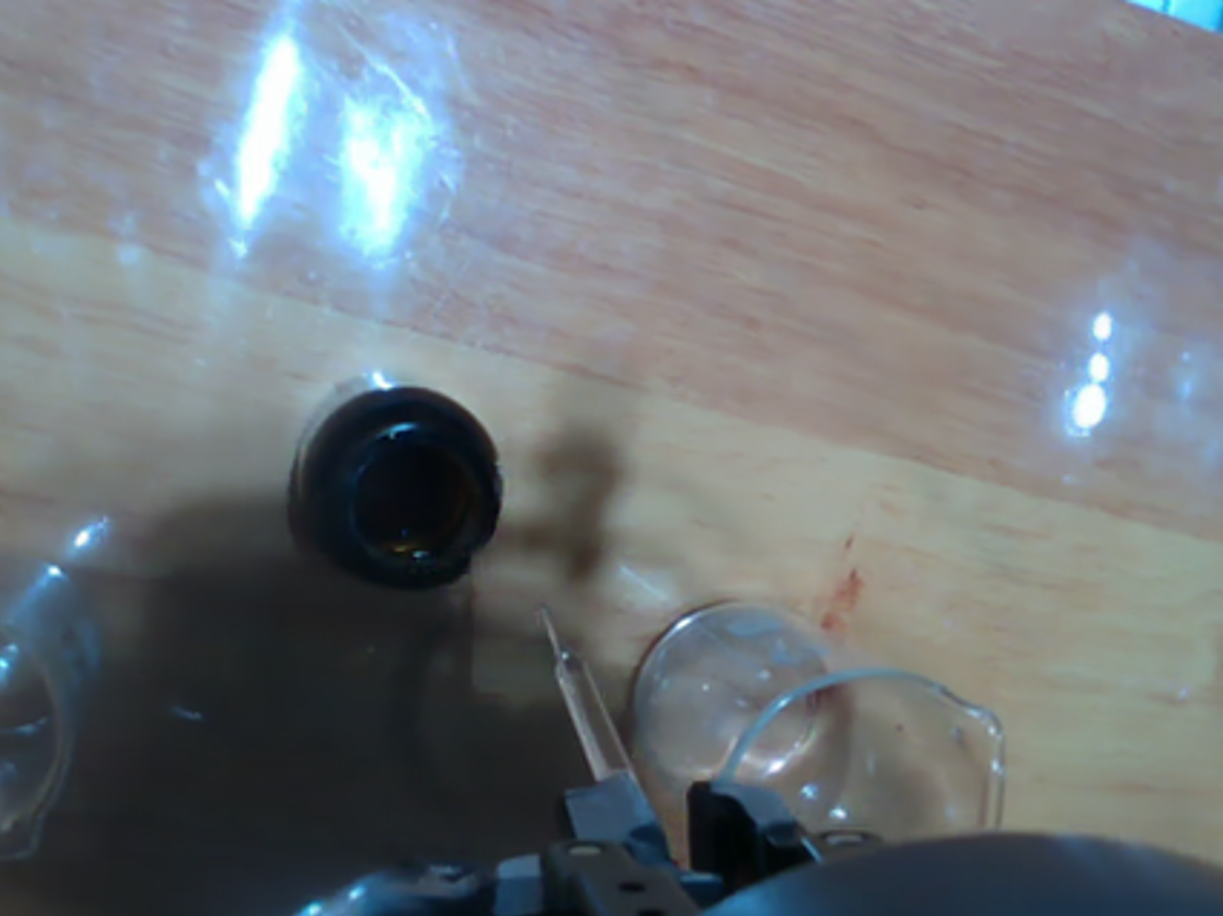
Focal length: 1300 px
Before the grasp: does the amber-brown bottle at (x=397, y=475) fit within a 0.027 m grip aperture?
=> no
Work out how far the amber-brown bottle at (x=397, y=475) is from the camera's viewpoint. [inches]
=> 12.7 in
